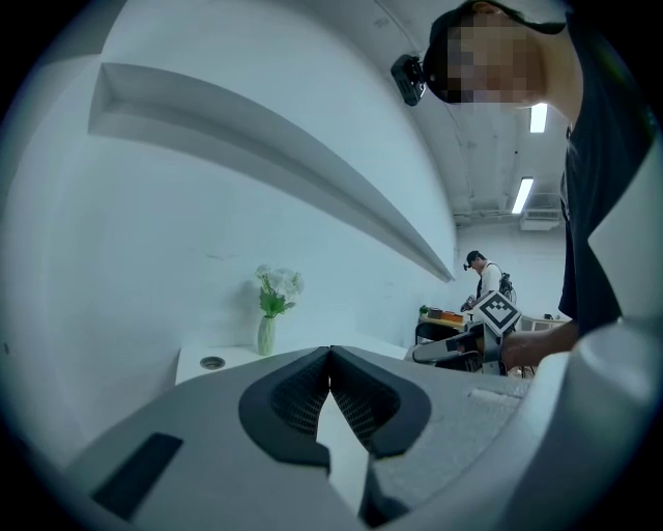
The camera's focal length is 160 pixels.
camera-to-spot at pixel (x=449, y=306) distance:
3.6 metres
estimated depth of the spot at pixel (x=197, y=233):
0.4 metres
the spot at pixel (x=453, y=196) distance from viewpoint:
2.8 metres
relative depth the spot at pixel (x=448, y=200) wrt the spot at pixel (x=297, y=247):
2.2 metres
range to the spot at pixel (x=462, y=171):
2.1 metres
